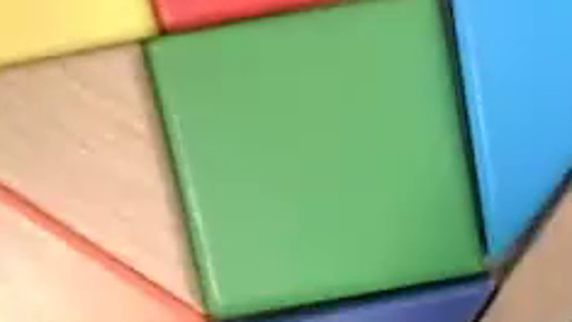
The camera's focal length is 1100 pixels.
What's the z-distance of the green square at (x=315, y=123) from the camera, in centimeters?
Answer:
Close to 14.0 centimeters.
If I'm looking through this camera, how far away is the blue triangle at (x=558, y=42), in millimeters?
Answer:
Estimated at 137 millimeters.
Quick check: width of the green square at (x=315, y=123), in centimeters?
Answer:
About 3.7 centimeters across.
